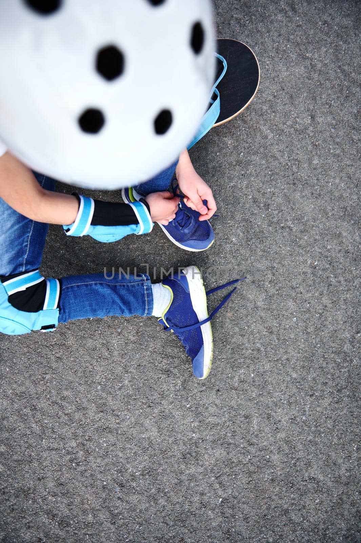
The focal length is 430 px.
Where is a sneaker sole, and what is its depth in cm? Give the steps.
Pixel: (201, 313)
Opposite edges: (192, 266), (207, 376)
Size in the image = √((207 − 192)² + (376 − 266)²) = 111 px
Actual size ≈ 21.3 cm
Depth = focal length × actual size ÷ size in the image = 430 × 21.3 ÷ 111 = 82.5 cm
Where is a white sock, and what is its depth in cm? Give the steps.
Pixel: (160, 299)
Opposite edges: (158, 317), (161, 283)
Size in the image = √((161 − 158)² + (317 − 283)²) = 34 px
Actual size ≈ 6.4 cm
Depth = focal length × actual size ÷ size in the image = 430 × 6.4 ÷ 34 = 80.9 cm
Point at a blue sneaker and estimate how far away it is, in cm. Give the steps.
Pixel: (192, 317)
Opposite edges: (185, 268), (200, 378)
Size in the image = √((200 − 185)² + (378 − 268)²) = 111 px
Actual size ≈ 21.0 cm
Depth = focal length × actual size ÷ size in the image = 430 × 21.0 ÷ 111 = 81.4 cm
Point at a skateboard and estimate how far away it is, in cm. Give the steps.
Pixel: (230, 85)
Opposite edges: (188, 149), (245, 45)
Size in the image = √((245 − 188)² + (149 − 45)²) = 119 px
Actual size ≈ 23.8 cm
Depth = focal length × actual size ÷ size in the image = 430 × 23.8 ÷ 119 = 86.0 cm
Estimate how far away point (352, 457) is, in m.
0.845
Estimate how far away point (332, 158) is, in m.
0.891
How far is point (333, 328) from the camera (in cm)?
86.4
